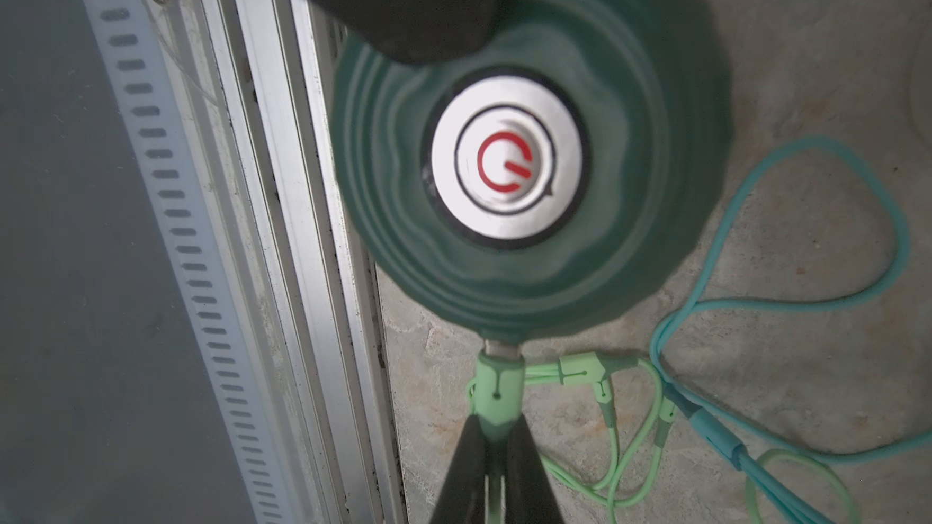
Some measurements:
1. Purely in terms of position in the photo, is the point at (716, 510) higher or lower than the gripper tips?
lower
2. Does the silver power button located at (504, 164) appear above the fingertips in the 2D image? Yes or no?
yes
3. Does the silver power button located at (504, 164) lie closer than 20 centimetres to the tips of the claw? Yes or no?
yes
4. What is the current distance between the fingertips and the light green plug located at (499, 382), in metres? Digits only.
0.023
